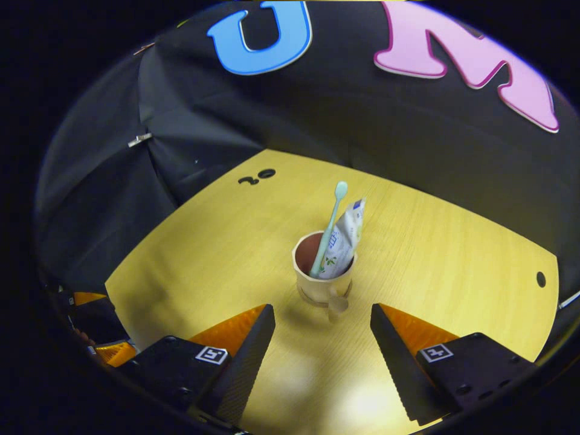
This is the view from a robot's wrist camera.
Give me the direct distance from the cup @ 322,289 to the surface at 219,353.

That's roughly 7.0 in.

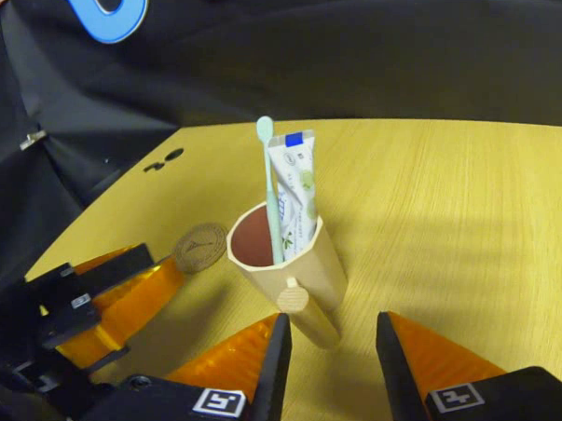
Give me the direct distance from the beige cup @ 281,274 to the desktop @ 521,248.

That's roughly 8.6 in.

